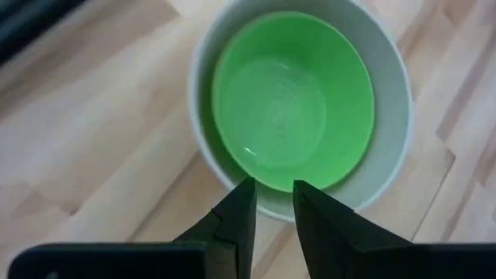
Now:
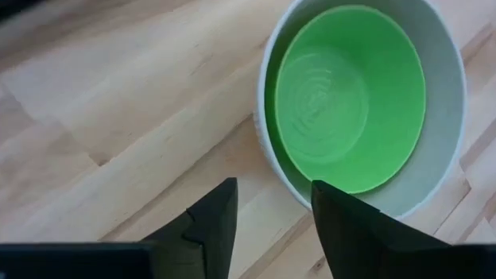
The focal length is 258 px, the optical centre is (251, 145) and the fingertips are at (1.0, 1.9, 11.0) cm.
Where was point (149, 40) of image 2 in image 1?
[96, 89]
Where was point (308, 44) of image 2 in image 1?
[245, 59]
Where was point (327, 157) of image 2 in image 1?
[295, 161]
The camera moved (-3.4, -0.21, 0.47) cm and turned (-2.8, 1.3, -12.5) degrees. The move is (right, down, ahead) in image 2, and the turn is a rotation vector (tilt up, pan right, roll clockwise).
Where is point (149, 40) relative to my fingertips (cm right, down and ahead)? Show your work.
Match in image 1: (96, 89)
Lens distortion: small
Without the rotation = (96, 89) rotated by (2.8, -1.3, 12.5) degrees = (103, 41)
Disparity in x = 103 - 149 = -46 px
Pixels from centre = 103 - 251 = -148 px
Depth = (focal length * move right - pixels from centre * move ahead) / disparity = (258 * (-3.4) - (-148) * 0.47) / (-46) = (-877.2 - (-69.56)) / (-46) = -807.64 / (-46) = 17.6 cm
Right of the camera = (x - centre x) * depth / focal length = (149 - 251) * 17.6 / 258 = -7.0 cm
Down from the camera = (y - centre y) * depth / focal length = (40 - 145) * 17.6 / 258 = -7.2 cm
Offset = (right, down, depth) - fingertips = (-7.0, -7.2, 17.6) - (1.0, 1.9, 11.0) = (-8.0, -9.1, 6.6) cm
Would closing now pinch that exact spot? no
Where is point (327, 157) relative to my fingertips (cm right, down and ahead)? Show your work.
Match in image 1: (295, 161)
Lens distortion: small
Without the rotation = (295, 161) rotated by (2.8, -1.3, 12.5) degrees = (286, 157)
Disparity in x = 286 - 327 = -41 px
Pixels from centre = 286 - 251 = 35 px
Depth = (focal length * move right - pixels from centre * move ahead) / disparity = (258 * (-3.4) - 35 * 0.47) / (-41) = (-877.2 - 16.45) / (-41) = -893.65 / (-41) = 21.8 cm
Right of the camera = (x - centre x) * depth / focal length = (327 - 251) * 21.8 / 258 = 6.4 cm
Down from the camera = (y - centre y) * depth / focal length = (157 - 145) * 21.8 / 258 = 1.0 cm
Offset = (right, down, depth) - fingertips = (6.4, 1.0, 21.8) - (1.0, 1.9, 11.0) = (5.4, -0.9, 10.8) cm
Would closing now pinch that exact spot? no
